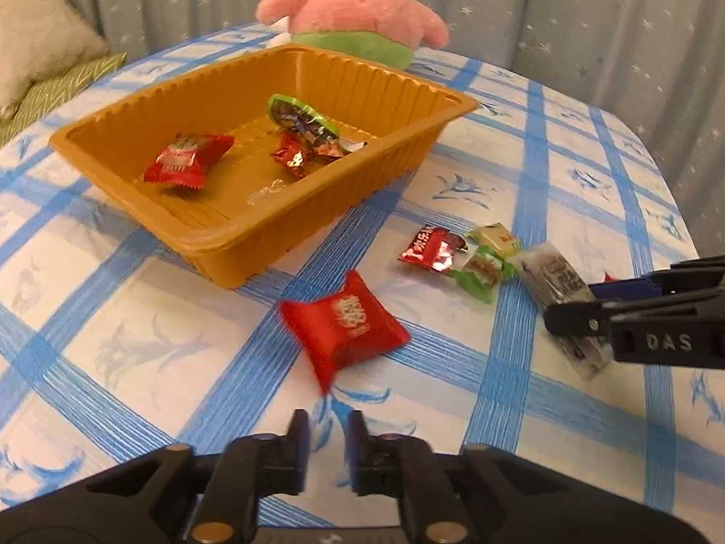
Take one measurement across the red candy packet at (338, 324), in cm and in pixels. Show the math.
Physical size ~ 4.3 cm
Endpoints: (303, 347), (378, 300)
Size in pixels = sqrt((378 - 303)**2 + (347 - 300)**2) = 89 px
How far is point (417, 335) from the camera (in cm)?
21.1
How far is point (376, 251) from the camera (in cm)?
24.9
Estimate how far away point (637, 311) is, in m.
0.14
